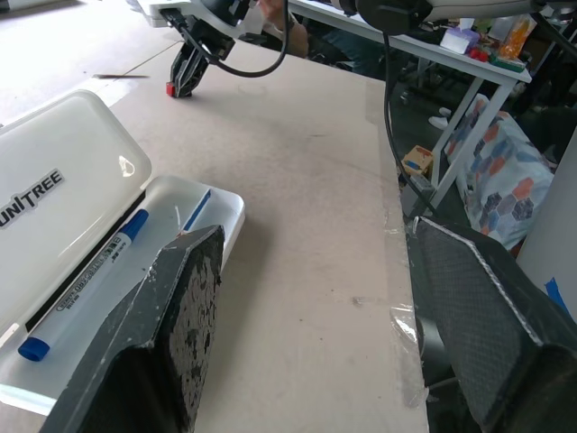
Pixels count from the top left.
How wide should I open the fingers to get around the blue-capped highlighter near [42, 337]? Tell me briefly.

1.3 centimetres, roughly.

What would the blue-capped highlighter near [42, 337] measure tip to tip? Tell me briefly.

Roughly 12.6 centimetres.

